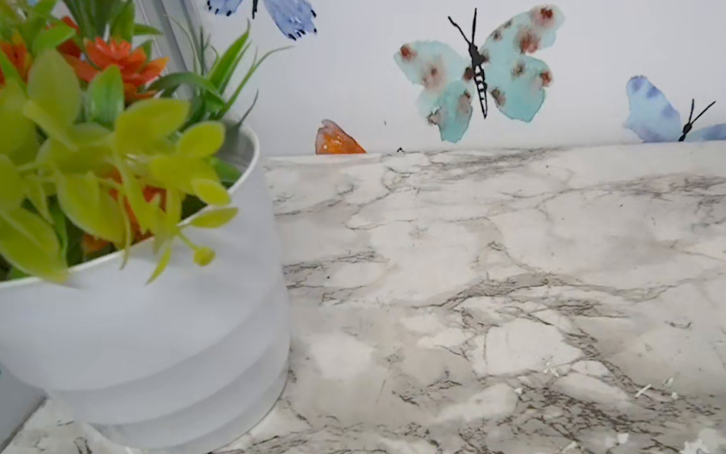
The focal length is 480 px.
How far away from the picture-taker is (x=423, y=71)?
47.3cm

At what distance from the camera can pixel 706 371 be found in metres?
0.21

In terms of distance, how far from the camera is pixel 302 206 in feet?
1.33

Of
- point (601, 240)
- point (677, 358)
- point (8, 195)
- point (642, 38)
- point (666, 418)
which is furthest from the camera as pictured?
point (642, 38)

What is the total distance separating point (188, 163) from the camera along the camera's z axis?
157 millimetres

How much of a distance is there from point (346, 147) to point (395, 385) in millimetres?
324

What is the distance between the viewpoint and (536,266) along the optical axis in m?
0.29

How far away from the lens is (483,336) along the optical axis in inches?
9.99

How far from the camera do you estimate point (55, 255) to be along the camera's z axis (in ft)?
0.49

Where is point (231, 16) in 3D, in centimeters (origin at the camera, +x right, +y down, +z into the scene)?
(-11.6, -17.7, 50.4)

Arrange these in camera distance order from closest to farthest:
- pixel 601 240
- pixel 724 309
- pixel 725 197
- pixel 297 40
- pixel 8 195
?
pixel 8 195
pixel 724 309
pixel 601 240
pixel 725 197
pixel 297 40

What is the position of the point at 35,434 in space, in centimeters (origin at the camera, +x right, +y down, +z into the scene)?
(-16.4, 10.0, 25.4)

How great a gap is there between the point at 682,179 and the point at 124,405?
39.0cm

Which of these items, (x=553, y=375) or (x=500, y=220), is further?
(x=500, y=220)

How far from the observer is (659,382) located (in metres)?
0.21

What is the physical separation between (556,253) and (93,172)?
0.25 metres

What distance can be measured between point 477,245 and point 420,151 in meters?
0.20

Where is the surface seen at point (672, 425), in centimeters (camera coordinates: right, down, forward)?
(13.9, 8.2, 18.9)

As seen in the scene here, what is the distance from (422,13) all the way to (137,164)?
1.184 ft

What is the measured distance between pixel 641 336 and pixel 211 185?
217 millimetres

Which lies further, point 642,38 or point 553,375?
point 642,38

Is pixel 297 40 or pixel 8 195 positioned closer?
pixel 8 195

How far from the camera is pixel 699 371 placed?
0.687 ft
